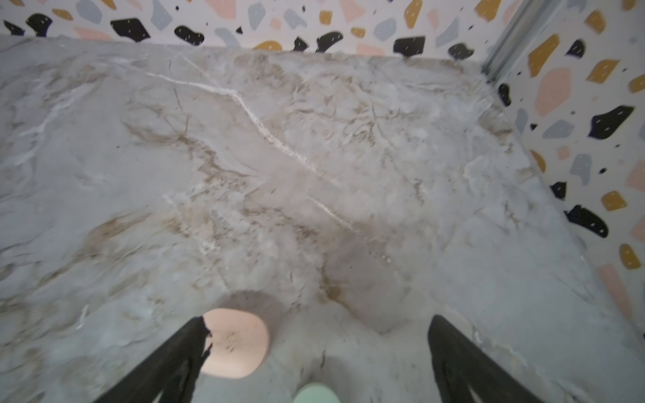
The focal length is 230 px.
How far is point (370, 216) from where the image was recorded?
25.1cm

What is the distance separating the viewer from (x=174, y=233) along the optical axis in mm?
230

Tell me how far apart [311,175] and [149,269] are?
0.185 m

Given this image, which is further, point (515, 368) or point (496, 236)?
point (496, 236)

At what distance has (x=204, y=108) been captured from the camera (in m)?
0.317

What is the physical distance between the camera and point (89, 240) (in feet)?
0.728

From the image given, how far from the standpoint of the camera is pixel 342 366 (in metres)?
0.184

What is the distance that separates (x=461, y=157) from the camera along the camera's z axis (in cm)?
29.9

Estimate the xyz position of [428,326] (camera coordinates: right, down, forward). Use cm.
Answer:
(9.9, 10.6, 20.1)

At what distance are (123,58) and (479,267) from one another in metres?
0.568

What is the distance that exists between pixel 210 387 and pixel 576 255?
0.377m

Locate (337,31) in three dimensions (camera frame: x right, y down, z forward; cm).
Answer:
(3.4, -28.0, 39.9)

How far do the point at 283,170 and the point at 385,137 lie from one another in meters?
0.147

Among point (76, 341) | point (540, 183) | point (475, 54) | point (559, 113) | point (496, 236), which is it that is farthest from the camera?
point (475, 54)

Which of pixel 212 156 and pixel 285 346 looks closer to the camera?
pixel 285 346

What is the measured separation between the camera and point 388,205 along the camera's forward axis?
10.18 inches

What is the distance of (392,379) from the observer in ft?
0.596

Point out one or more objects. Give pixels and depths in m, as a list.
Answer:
- pink case [237,343]: 0.167 m
